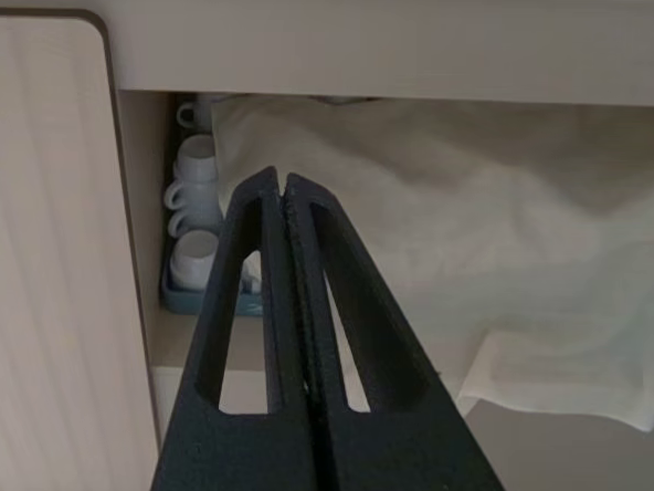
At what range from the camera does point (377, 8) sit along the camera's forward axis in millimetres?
527

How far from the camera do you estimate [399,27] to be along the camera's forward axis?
0.540 metres

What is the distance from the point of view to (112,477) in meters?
0.993

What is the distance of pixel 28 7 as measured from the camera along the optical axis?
0.506 m

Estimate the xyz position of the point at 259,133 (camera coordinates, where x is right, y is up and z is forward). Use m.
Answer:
(-0.081, 0.132, 0.841)

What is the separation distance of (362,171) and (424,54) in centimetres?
28.7

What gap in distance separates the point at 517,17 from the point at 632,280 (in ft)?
1.376

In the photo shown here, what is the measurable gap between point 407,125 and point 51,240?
0.423 metres

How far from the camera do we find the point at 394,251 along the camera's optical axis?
840 millimetres

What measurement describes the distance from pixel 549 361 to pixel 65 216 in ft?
1.880

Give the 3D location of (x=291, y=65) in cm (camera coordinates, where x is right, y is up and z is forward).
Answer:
(-2.9, 14.0, 56.0)

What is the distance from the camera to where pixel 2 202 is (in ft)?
2.054

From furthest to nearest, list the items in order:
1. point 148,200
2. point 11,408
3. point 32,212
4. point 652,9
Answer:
point 11,408, point 148,200, point 32,212, point 652,9

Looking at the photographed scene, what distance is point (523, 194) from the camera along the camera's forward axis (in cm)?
81.7

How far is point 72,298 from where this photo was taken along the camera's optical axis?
2.371 ft

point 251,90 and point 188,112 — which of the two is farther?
point 188,112

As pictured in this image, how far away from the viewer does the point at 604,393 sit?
88.8cm

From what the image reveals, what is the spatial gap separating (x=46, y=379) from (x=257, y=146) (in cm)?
37.3

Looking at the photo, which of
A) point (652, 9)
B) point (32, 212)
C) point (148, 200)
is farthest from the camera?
point (148, 200)

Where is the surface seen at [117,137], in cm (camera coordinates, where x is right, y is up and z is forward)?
(-17.5, 9.1, 58.4)

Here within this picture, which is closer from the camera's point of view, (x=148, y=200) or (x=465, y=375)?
(x=148, y=200)

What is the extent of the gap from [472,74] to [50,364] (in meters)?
0.556

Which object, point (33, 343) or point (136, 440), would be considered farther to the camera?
point (136, 440)
